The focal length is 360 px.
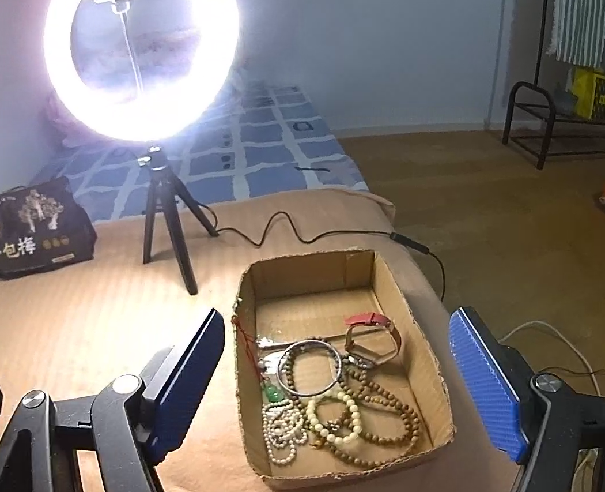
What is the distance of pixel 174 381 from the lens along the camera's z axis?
0.274 feet

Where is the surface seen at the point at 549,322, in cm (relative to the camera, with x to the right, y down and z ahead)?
(62.6, 21.3, 73.8)

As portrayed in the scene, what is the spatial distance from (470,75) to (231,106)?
1.352 m

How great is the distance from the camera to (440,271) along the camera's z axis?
0.945m

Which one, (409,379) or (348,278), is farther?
(348,278)

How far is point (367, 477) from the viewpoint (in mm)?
274

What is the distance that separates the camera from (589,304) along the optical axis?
0.754 m

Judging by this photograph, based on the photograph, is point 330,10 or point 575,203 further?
point 330,10

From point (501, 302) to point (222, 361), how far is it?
75.1cm

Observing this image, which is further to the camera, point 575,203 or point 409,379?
point 575,203

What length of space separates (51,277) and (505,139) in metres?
2.019

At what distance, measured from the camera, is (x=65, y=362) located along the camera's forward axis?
0.379 meters

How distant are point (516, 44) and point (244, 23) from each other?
1.514m

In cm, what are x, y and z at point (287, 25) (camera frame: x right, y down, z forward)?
(-9.1, -100.5, 140.8)

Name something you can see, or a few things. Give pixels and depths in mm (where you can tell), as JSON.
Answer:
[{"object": "dark printed bag", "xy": [33, 229], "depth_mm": 489}, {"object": "cardboard box", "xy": [437, 387], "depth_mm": 286}, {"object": "green pendant", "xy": [275, 394], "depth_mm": 346}, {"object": "cream bead bracelet", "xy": [339, 419]}, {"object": "tan cloth", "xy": [74, 330], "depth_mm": 424}, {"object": "metal bangle", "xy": [313, 367]}]

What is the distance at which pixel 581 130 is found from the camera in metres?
1.736

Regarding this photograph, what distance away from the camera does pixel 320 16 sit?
1397mm

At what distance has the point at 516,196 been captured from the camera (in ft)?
4.041
